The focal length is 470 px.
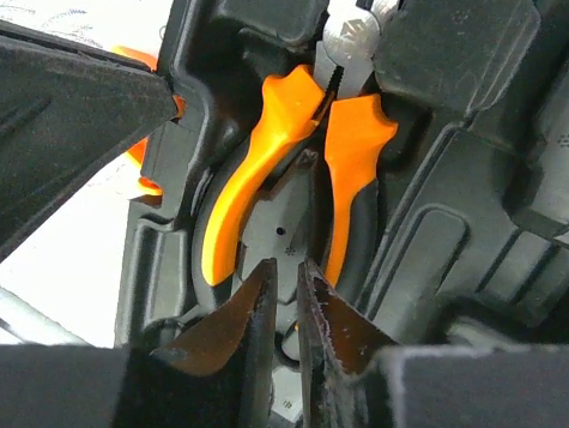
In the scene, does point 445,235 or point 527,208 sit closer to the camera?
point 527,208

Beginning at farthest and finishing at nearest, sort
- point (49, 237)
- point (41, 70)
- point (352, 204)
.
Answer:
1. point (49, 237)
2. point (352, 204)
3. point (41, 70)

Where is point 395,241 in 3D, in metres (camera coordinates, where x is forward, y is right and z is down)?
(0.157, 0.037, 0.009)

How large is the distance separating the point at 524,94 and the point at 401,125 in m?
0.034

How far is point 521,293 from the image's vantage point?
148 millimetres

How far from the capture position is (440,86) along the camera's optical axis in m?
0.118

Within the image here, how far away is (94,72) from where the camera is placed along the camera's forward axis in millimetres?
116

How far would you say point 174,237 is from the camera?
6.53 inches

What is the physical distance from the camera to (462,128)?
13.4 cm

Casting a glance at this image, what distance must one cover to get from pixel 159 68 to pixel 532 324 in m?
0.137

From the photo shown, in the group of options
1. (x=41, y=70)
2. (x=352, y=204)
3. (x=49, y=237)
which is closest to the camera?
(x=41, y=70)

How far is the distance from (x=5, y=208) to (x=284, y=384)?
0.374 ft

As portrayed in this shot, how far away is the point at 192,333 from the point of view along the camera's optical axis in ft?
0.287

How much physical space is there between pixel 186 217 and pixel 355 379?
125 mm

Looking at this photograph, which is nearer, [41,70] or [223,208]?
[41,70]

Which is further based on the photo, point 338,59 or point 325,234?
point 325,234

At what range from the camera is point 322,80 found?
0.429ft

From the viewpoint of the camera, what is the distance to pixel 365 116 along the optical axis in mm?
129

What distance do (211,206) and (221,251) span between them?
0.051 ft

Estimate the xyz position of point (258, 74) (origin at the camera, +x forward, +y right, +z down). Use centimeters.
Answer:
(14.5, -0.8, -4.3)

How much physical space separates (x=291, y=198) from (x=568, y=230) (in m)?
0.078

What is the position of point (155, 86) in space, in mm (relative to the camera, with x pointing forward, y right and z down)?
(130, -36, -35)

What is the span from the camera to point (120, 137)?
0.427 ft
